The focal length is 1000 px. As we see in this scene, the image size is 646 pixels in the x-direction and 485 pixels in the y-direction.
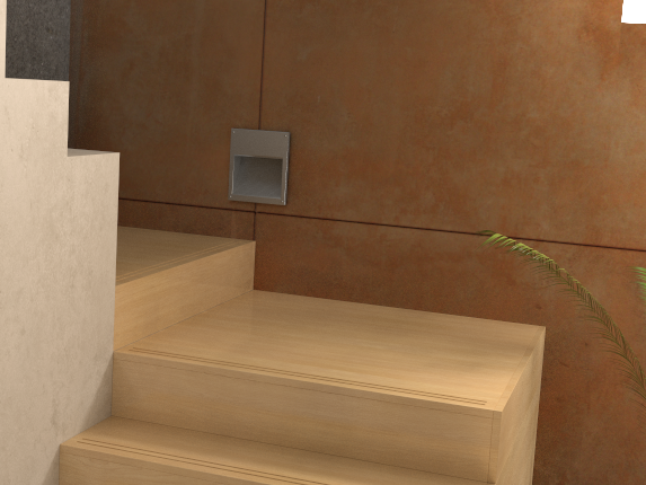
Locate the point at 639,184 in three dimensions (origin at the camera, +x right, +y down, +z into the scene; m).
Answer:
(1.01, -0.19, 3.19)

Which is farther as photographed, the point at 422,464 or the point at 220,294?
the point at 220,294

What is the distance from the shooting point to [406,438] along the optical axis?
8.14 ft

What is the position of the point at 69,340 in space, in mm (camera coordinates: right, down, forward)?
(-634, 243, 2497)

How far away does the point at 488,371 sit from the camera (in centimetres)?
274

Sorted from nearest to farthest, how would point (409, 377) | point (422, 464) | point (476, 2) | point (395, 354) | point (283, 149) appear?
point (422, 464) → point (409, 377) → point (395, 354) → point (476, 2) → point (283, 149)

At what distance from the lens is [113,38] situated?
146 inches

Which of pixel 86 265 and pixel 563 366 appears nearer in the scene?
pixel 86 265

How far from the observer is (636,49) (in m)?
3.14

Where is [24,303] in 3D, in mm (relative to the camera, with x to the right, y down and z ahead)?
(-687, 141, 2295)

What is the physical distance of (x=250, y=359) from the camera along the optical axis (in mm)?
2721

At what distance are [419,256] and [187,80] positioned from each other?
106 cm

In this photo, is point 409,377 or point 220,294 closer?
point 409,377

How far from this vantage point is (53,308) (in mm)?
2415

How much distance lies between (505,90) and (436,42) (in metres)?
0.28

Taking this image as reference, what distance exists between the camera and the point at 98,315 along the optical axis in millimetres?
2621

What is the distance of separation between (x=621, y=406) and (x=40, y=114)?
6.85 ft

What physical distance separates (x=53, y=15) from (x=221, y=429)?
1.82m

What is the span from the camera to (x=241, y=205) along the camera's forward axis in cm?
363

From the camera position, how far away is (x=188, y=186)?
12.1ft

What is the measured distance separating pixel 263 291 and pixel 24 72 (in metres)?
1.15

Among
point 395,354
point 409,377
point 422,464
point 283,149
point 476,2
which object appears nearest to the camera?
point 422,464

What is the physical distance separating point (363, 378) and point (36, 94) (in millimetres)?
1081
